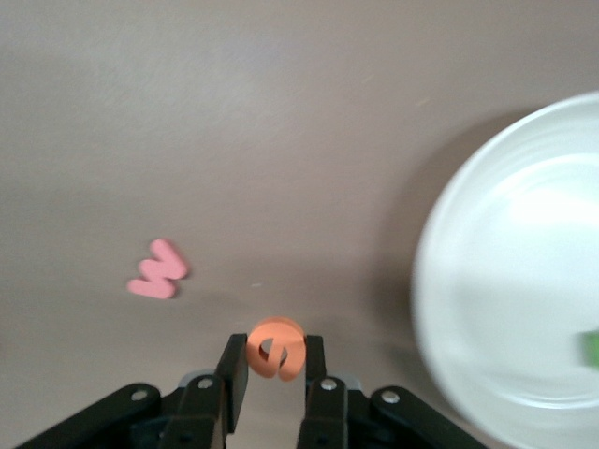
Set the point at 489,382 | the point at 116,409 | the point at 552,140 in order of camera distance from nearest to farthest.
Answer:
the point at 116,409 < the point at 552,140 < the point at 489,382

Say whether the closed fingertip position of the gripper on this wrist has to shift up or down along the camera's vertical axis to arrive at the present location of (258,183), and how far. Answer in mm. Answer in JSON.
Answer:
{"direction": "up", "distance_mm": 84}

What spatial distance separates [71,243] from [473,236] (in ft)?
0.768

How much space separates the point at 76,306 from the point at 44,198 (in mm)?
67

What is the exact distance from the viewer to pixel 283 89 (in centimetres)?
20.3

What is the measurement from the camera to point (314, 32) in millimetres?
200

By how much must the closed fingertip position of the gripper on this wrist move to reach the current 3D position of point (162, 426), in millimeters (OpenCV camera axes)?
(-30, -1, -58)

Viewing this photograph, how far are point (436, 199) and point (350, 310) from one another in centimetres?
8.2

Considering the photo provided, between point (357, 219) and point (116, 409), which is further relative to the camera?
point (357, 219)

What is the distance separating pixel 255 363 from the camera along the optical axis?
0.150m

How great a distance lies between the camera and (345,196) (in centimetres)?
20.9

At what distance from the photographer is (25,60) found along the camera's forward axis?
0.202m

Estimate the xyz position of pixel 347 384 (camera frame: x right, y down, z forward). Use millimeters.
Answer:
(27, 93, 211)

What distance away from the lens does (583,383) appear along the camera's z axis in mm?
217

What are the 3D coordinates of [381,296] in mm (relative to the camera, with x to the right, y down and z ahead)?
(47, 42, 215)

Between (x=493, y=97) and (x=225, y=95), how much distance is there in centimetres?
15.2

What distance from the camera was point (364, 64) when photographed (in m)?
0.202

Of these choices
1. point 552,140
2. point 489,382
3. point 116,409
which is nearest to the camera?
point 116,409

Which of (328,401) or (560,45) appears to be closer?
(328,401)

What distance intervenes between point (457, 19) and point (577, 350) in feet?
0.675

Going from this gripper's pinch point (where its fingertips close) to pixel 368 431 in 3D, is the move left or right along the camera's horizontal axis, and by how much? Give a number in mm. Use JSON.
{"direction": "right", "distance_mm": 30}

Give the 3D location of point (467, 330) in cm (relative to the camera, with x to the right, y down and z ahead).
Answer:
(9.8, 6.2, 21.2)

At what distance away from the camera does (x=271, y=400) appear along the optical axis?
0.223 meters

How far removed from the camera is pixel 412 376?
220 millimetres

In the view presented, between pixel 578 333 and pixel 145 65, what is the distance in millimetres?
297

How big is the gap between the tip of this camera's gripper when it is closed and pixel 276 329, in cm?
2.2

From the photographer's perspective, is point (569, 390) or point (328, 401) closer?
point (328, 401)
